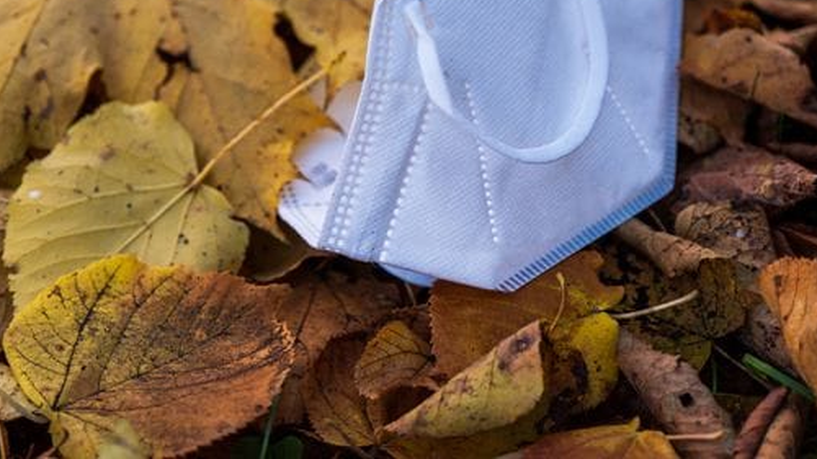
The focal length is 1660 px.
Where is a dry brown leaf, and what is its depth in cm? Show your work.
Pixel: (513, 309)
Edge pixels: (433, 337), (621, 288)
Span in pixels = √((621 - 433)² + (337 - 288)²) = 194 px
Real span ≈ 6.2 cm
Distance = focal length × real span / span in pixels = 1660 × 6.2 / 194 = 53.1 cm
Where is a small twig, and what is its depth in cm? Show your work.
Pixel: (657, 307)
Edge pixels: (613, 317), (698, 294)
Span in pixels = √((698 - 613)² + (317 - 294)²) = 88 px
Real span ≈ 2.8 cm
Distance = focal length × real span / span in pixels = 1660 × 2.8 / 88 = 52.8 cm
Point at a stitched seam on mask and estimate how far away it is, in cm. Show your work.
Pixel: (482, 165)
Edge pixels: (466, 82), (497, 242)
Span in pixels = √((497 - 466)² + (242 - 82)²) = 163 px
Real span ≈ 5.2 cm
Distance = focal length × real span / span in pixels = 1660 × 5.2 / 163 = 53.0 cm
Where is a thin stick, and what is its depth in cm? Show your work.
Pixel: (255, 124)
Edge pixels: (187, 187), (334, 62)
Span in pixels = √((334 - 187)² + (187 - 62)²) = 193 px
Real span ≈ 6.7 cm
Distance = focal length × real span / span in pixels = 1660 × 6.7 / 193 = 57.6 cm
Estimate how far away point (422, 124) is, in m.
0.530
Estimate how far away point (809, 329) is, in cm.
49.1
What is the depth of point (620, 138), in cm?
56.6
